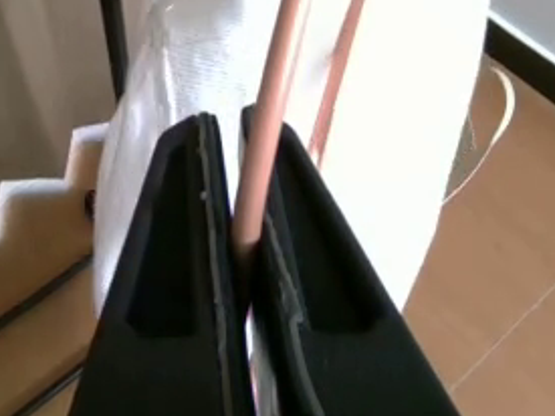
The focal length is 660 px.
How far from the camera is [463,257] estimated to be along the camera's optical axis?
1.36 m

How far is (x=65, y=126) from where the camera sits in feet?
3.72

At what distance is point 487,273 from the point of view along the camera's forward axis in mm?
1354

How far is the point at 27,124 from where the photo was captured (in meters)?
1.06

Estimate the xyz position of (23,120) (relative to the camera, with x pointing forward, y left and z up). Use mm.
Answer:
(1040, 427, 147)

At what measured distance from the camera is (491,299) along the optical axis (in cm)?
132.7

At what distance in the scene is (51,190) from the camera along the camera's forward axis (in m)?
1.31

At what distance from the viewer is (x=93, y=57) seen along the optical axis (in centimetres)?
103.3

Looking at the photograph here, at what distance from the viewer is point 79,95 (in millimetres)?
1091

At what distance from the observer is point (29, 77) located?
97.1 centimetres

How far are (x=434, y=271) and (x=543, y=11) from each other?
61.6cm

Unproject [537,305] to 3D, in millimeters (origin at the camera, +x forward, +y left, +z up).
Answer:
(1332, -477, -180)

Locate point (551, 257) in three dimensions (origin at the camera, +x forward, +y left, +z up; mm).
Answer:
(1382, -523, -92)
